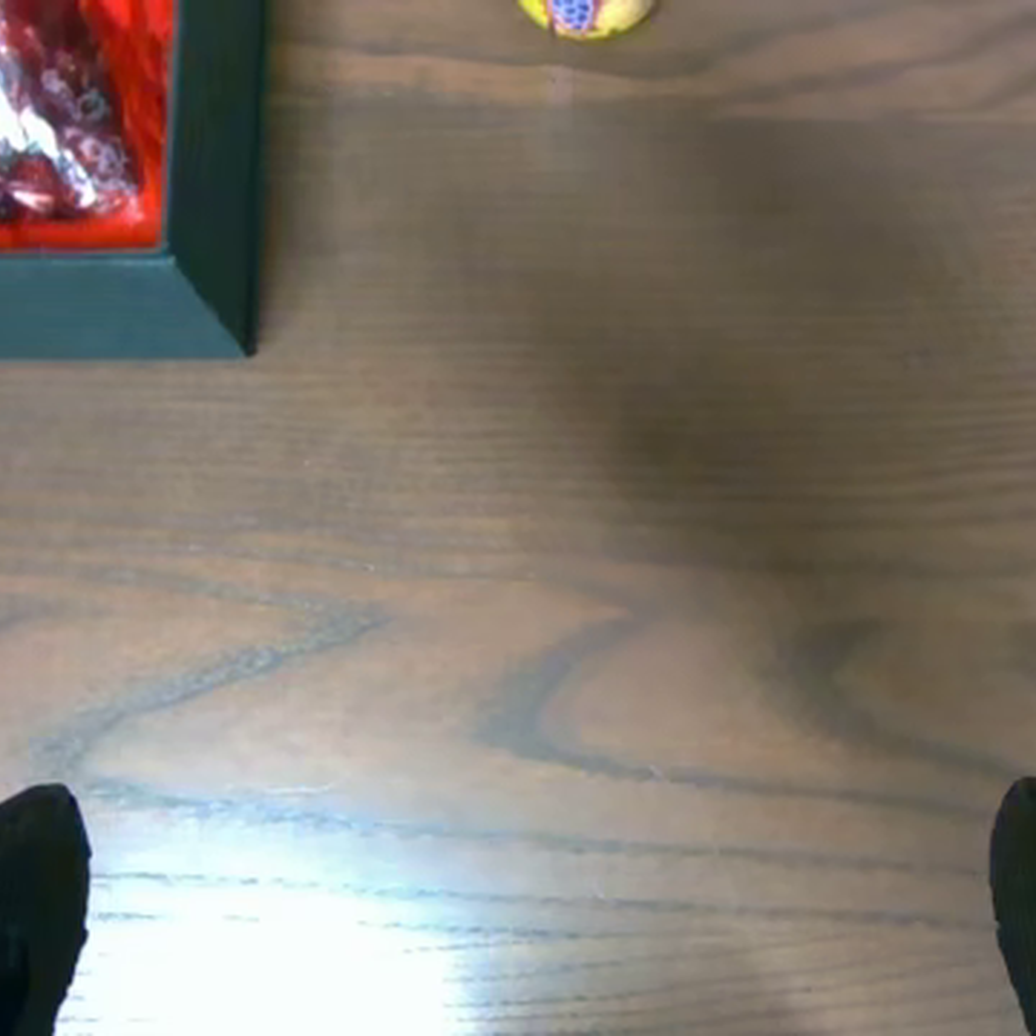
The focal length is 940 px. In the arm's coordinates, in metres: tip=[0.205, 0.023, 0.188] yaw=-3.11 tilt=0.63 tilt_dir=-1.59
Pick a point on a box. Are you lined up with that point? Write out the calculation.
Box: pixel (153, 303)
Where the gripper would land if lowered vertically: (503, 756)
Error right in the image: about -0.099 m
Error up in the image: about 0.125 m
Image right, in the arm's axes = (cos(yaw), sin(yaw)) = (cos(-3.11), sin(-3.11)) = (-1.000, -0.032)
Image up, in the arm's axes = (-sin(yaw), cos(yaw)) = (0.032, -1.000)
Move = error right * image right + error up * image up = -0.099 * (-1.000, -0.032) + 0.125 * (0.032, -1.000) = (0.103, -0.122) m
New position = tip + move = (0.205, 0.023) + (0.103, -0.122) = (0.308, -0.099) m
Distance to move = sqrt(0.103^2 + (-0.122)^2) = 0.160 m
Lined up (within 0.02 m)? 0.160 >= 0.02, so no
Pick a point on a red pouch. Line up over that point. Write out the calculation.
Red pouch: pixel (47, 153)
Where the gripper would land if lowered vertically: (503, 756)
Error right in the image: about -0.138 m
Error up in the image: about 0.174 m
Image right, in the arm's axes = (cos(yaw), sin(yaw)) = (cos(-3.11), sin(-3.11)) = (-1.000, -0.032)
Image up, in the arm's axes = (-sin(yaw), cos(yaw)) = (0.032, -1.000)
Move = error right * image right + error up * image up = -0.138 * (-1.000, -0.032) + 0.174 * (0.032, -1.000) = (0.144, -0.170) m
New position = tip + move = (0.205, 0.023) + (0.144, -0.170) = (0.349, -0.147) m
Distance to move = sqrt(0.144^2 + (-0.170)^2) = 0.223 m
Lined up to begin with (within 0.02 m)? 0.223 >= 0.02, so no
